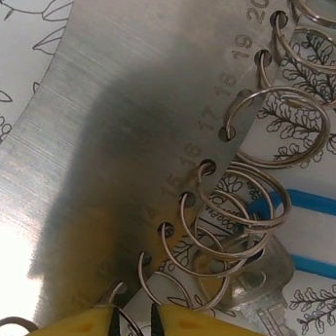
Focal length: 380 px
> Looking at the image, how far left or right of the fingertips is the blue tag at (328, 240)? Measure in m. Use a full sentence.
The sideways correction needed to align the end effector with the blue tag at (328, 240) is 0.053 meters right.
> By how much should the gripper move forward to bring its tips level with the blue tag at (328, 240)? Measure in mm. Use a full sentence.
Depth-wise, along the approach, the blue tag at (328, 240) lies in front of the fingers by 17 millimeters.
